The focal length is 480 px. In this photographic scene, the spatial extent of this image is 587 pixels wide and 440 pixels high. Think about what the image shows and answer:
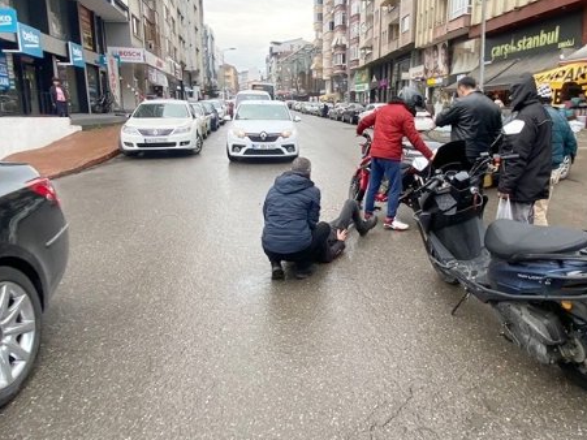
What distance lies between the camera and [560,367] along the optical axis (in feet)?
9.45

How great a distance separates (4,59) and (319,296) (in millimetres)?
17322

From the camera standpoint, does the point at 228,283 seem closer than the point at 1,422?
No

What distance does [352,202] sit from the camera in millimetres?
5468

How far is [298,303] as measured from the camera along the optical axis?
4.04m

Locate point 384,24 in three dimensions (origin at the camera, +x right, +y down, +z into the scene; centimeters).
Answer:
(921, -1956, 4590)

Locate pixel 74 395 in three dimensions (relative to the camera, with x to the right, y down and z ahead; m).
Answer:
(-1.22, 0.99, 2.97)

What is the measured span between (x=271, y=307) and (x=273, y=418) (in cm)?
139

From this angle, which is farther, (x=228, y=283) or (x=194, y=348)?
(x=228, y=283)

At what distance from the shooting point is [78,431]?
2662mm

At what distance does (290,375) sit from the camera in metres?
3.04

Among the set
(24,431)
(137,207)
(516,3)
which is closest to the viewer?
(24,431)

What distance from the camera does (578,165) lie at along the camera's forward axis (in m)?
10.2

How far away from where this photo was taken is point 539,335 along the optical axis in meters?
2.67

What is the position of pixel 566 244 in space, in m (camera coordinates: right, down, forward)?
(1.53, 0.13, 2.51)

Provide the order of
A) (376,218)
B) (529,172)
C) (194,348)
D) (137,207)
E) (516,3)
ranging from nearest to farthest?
1. (194,348)
2. (529,172)
3. (376,218)
4. (137,207)
5. (516,3)

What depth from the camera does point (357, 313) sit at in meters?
3.83

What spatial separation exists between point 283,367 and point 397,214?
4113mm

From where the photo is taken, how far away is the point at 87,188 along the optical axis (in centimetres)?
928

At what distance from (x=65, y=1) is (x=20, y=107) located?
7.11m

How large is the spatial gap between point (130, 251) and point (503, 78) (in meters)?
22.2

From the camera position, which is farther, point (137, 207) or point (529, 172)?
point (137, 207)

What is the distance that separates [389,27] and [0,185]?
4627 centimetres
